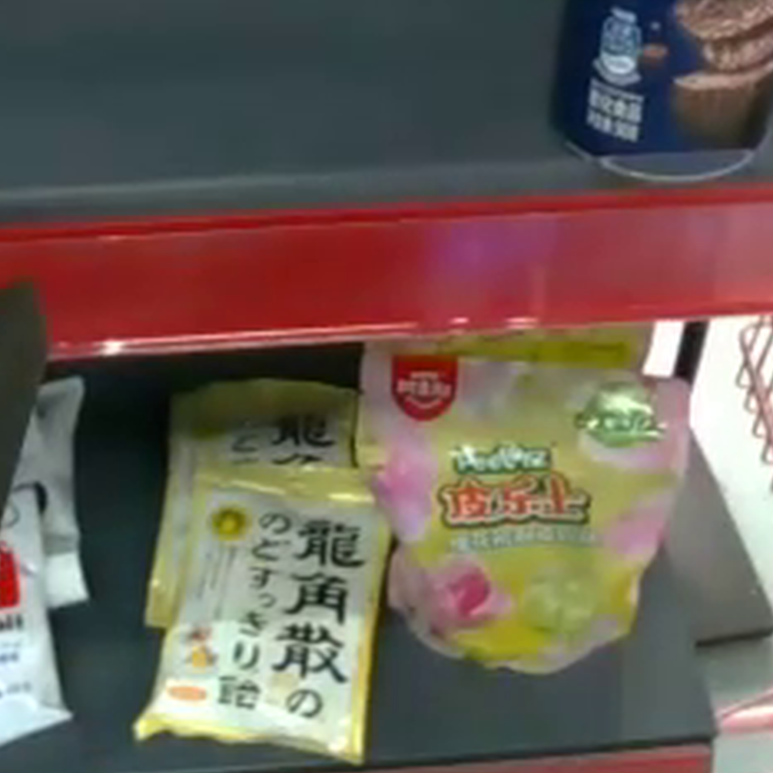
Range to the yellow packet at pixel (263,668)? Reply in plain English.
Approximately 642 mm.
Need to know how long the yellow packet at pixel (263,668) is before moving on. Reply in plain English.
It's 175 mm long.
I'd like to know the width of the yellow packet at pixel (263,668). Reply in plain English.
122 mm wide.
